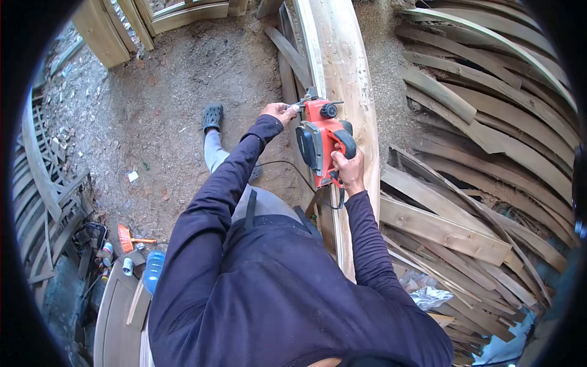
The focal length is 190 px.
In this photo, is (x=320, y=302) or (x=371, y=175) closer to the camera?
(x=320, y=302)

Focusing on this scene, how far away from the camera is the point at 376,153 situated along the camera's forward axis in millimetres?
671

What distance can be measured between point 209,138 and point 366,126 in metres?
0.78

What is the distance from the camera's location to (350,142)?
1.404 ft

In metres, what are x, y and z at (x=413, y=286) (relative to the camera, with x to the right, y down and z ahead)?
(1.052, 0.895, 1.358)

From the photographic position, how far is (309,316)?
0.18m

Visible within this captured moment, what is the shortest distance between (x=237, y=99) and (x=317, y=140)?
848mm

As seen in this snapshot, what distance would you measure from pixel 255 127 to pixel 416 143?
1698mm

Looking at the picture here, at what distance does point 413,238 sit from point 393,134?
991mm

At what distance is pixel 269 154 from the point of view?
129.5 cm

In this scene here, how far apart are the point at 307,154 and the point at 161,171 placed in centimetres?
111.5

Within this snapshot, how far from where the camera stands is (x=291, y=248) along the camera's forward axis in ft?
1.16

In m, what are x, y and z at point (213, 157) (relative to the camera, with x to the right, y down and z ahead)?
(-0.392, -0.150, 0.776)

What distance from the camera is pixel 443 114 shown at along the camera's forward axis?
42.55 inches

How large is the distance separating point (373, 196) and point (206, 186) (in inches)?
24.72

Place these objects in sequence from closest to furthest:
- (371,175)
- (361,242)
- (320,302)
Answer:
(320,302) < (361,242) < (371,175)

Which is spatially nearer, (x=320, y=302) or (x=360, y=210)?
(x=320, y=302)

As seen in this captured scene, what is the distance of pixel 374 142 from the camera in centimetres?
65.0

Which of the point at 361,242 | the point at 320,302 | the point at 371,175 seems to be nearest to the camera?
the point at 320,302

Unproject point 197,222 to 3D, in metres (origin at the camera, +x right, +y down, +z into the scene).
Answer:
(-0.172, 0.054, 0.278)

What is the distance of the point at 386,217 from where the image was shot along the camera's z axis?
54.39 inches

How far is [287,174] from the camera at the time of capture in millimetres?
1406
